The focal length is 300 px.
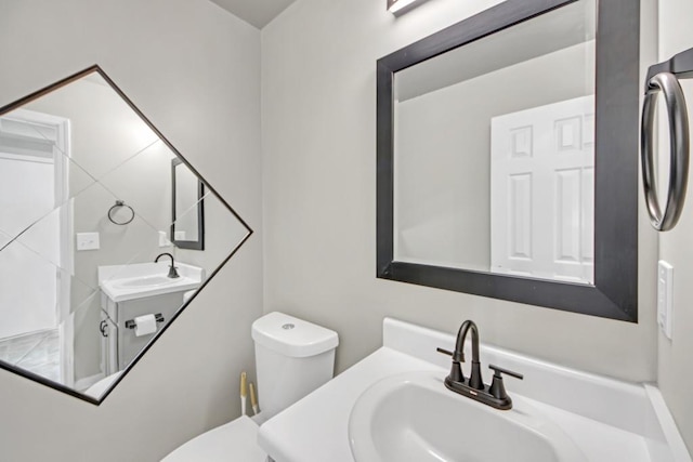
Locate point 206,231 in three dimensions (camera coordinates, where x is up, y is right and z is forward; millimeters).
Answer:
(0, -659, 1410)

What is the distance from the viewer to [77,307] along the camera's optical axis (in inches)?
44.0

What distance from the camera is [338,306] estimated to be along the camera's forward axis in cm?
125

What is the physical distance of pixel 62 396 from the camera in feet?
3.52

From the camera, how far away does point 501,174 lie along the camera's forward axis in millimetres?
850

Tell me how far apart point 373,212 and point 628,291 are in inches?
28.5

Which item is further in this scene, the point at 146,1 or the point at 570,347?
the point at 146,1

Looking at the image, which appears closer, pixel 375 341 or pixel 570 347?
pixel 570 347

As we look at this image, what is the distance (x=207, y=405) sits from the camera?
1.42 meters

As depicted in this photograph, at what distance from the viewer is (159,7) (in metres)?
1.28

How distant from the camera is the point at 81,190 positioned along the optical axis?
1.11 metres

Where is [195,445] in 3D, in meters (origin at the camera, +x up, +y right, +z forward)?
(-0.82, -0.58, 1.15)

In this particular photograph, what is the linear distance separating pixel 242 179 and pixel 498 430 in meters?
1.42

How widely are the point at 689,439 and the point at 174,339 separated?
155cm

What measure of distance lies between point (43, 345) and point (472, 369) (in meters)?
1.42

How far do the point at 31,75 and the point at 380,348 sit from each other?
4.91 feet

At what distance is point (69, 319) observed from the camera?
111cm

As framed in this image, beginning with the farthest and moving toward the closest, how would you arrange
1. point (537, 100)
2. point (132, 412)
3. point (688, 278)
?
point (132, 412), point (537, 100), point (688, 278)

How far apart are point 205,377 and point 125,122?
45.7 inches

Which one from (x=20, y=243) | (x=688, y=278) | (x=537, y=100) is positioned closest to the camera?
(x=688, y=278)

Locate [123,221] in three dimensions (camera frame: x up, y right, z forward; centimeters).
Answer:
(4, -90, 121)

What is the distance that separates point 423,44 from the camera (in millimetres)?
969

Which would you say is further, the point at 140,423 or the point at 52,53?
the point at 140,423
